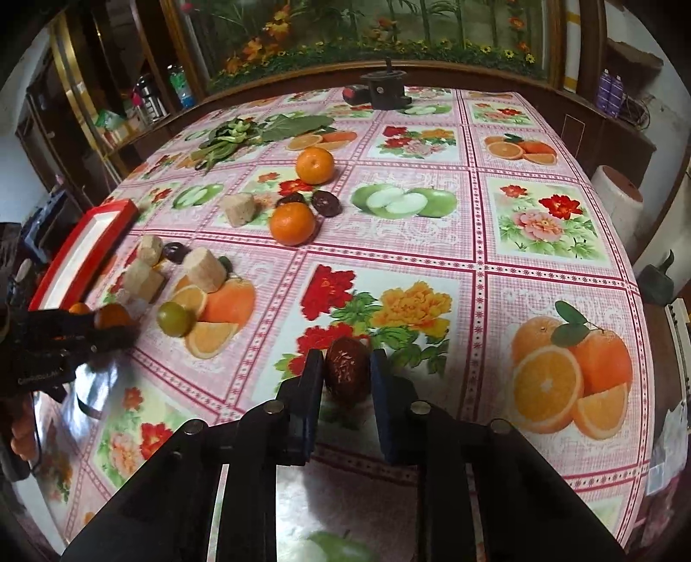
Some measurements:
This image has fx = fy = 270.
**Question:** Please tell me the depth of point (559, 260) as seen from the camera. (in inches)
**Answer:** About 5 in

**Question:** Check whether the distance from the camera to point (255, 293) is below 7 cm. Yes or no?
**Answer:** No

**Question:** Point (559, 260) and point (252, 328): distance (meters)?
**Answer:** About 0.21 m

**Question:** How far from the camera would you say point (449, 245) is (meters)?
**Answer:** About 0.17 m

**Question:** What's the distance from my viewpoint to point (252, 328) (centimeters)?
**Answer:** About 16 cm

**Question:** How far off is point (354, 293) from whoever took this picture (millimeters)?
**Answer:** About 159 mm

